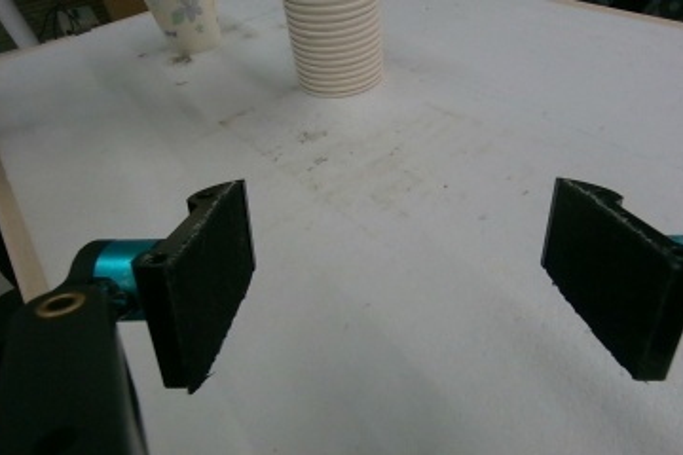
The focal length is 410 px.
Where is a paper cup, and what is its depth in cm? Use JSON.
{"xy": [186, 33], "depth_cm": 39.9}
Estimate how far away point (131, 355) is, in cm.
18.1
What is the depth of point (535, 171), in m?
0.24
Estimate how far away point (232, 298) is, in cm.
9.8
